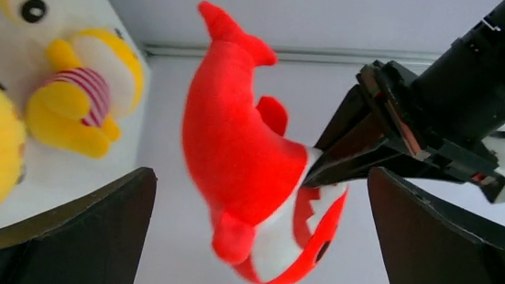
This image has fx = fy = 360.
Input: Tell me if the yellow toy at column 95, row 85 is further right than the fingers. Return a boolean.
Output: False
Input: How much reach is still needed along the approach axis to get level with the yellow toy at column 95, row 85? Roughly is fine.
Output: 225mm
